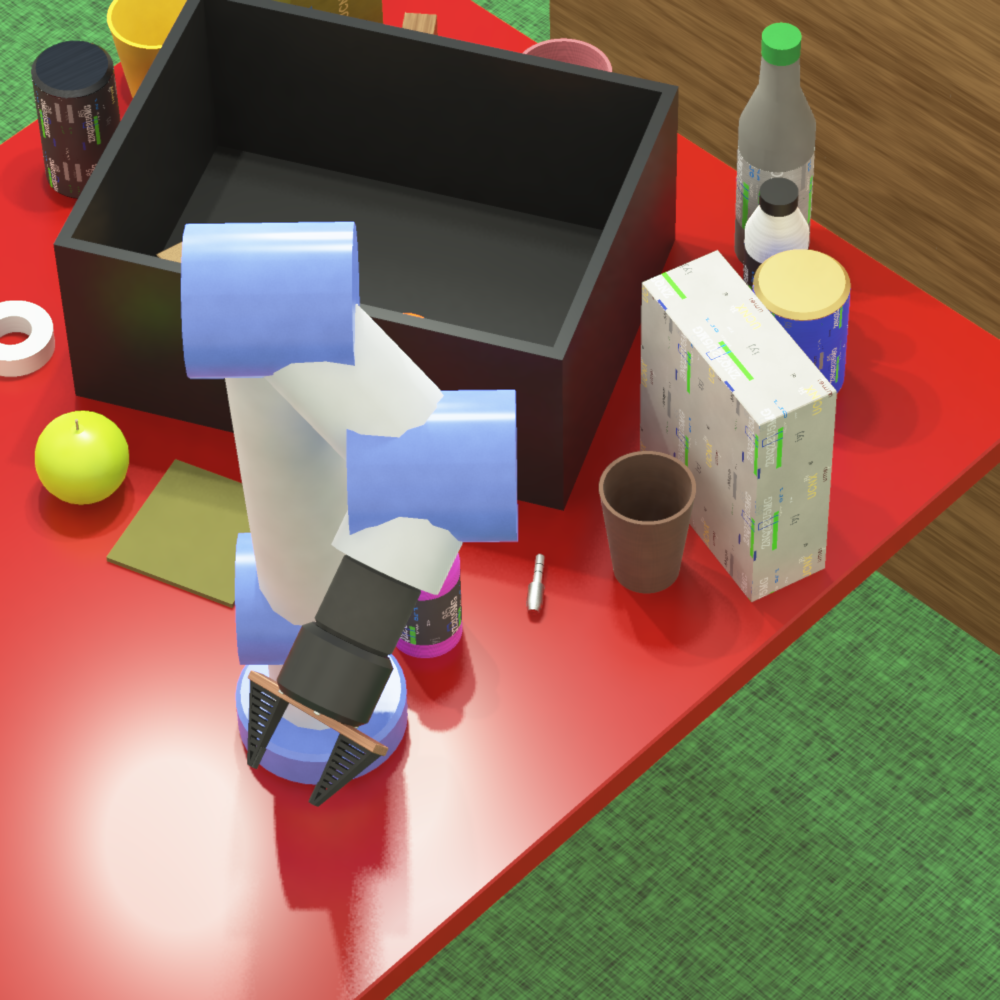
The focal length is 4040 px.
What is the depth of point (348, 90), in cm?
322.9
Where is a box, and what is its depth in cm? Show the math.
Pixel: (738, 422)
Opposite edges: (645, 282), (825, 550)
Size in pixels = √((825 - 645)² + (550 - 282)²) = 323 px
True size ≈ 24.6 cm
Distance from the camera = focal length × true size / size in pixels = 4040 × 24.6 / 323 = 307.7 cm
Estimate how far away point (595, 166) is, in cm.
320.4
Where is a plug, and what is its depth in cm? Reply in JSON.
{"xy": [536, 589], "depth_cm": 300.3}
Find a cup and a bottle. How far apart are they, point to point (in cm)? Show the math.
Cup: pixel (647, 518), depth ≈ 302.6 cm
Bottle: pixel (775, 130), depth ≈ 311.1 cm
Difference in the image plane ≈ 31.6 cm
Depth difference = 311.1 - 302.6 = 8.5 cm
Straight-line distance = √(difference in the image plane² + depth difference²) = √(31.6² + 8.5²) = 32.7 cm
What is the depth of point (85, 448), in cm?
303.6
